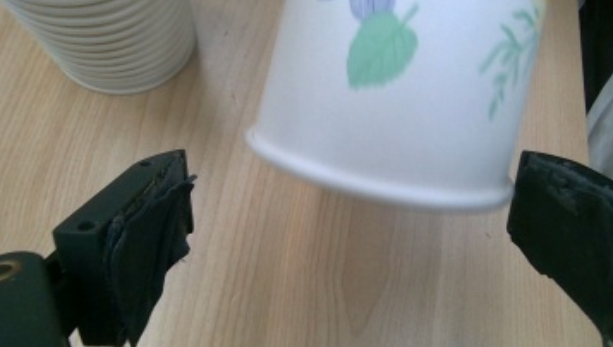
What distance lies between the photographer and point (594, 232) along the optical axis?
6.6cm

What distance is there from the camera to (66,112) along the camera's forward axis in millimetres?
182

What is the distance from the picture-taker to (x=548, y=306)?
0.188m

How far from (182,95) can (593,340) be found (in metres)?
0.243

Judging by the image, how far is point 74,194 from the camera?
172 mm

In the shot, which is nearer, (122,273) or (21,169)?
(122,273)

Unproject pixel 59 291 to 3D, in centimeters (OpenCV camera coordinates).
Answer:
(-4.1, 1.9, 6.2)

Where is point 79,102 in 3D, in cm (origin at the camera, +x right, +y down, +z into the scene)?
(-11.2, -3.5, 18.4)

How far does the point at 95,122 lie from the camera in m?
0.182

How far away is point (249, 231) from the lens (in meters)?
0.178

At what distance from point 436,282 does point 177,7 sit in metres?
0.177

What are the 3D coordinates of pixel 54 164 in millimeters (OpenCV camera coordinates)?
(-117, -4, 174)

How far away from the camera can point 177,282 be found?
167mm

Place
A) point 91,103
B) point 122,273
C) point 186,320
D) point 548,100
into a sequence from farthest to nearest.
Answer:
point 548,100 → point 91,103 → point 186,320 → point 122,273

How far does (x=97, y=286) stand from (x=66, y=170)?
0.444 feet

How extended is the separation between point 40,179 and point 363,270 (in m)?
0.156

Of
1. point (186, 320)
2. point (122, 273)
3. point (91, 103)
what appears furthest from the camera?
point (91, 103)

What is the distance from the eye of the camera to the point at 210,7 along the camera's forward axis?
209 mm

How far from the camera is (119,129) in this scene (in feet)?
0.600

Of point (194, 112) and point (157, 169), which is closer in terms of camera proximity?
point (157, 169)

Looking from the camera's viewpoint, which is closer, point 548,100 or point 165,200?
point 165,200

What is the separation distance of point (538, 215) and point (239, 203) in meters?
0.131

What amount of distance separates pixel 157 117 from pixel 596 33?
339mm
